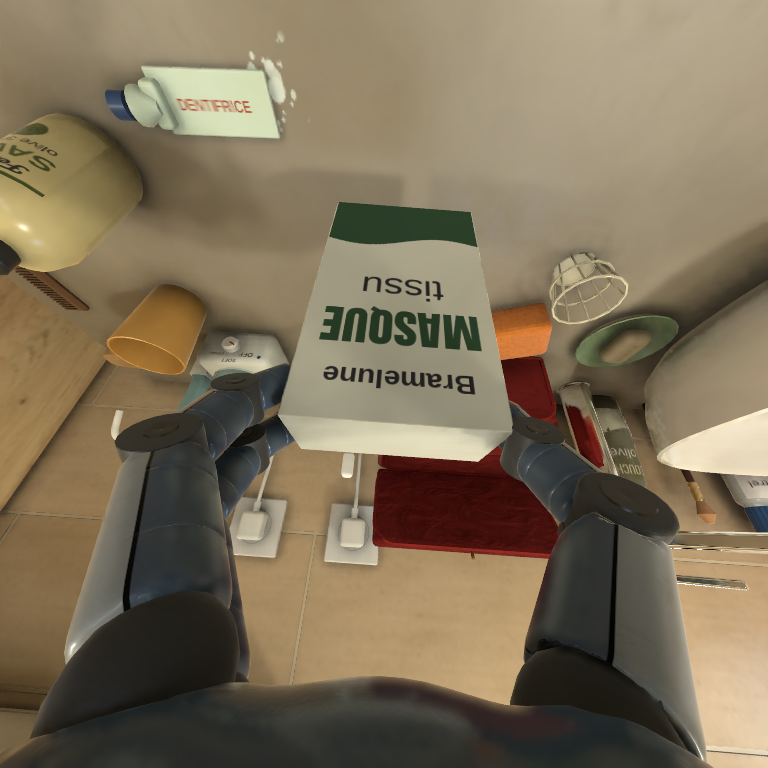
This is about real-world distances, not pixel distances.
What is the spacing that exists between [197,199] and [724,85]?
410 millimetres

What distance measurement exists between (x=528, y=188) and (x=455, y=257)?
153 mm

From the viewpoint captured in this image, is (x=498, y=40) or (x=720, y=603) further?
(x=720, y=603)

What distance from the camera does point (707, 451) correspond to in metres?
0.433

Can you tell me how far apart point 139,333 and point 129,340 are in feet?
0.202

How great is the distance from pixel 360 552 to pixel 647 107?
22.00 inches

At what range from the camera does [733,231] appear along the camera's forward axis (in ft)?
0.841

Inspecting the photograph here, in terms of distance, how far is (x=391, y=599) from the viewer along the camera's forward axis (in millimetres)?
406

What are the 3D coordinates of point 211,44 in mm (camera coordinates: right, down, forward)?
(-112, -220, 177)

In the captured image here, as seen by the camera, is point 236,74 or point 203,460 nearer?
point 203,460

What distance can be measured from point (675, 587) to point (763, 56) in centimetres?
32.0

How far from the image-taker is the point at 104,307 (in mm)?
399

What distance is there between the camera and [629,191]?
9.20 inches

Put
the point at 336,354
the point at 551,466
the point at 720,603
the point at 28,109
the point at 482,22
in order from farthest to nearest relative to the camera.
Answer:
the point at 720,603, the point at 28,109, the point at 482,22, the point at 336,354, the point at 551,466

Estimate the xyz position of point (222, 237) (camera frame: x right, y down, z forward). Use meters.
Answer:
(-0.173, -0.157, 0.293)

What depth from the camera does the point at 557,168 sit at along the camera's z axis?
0.223 m

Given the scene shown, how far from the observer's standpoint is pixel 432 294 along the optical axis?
13.8 cm

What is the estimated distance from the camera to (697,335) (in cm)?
33.1

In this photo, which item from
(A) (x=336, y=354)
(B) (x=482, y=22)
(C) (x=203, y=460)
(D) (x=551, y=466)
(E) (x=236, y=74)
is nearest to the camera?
(C) (x=203, y=460)

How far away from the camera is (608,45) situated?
0.551ft

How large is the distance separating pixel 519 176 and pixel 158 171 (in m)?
0.314

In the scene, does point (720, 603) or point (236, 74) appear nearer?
point (236, 74)

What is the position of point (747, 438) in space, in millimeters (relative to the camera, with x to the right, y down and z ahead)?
(588, 88, 442)
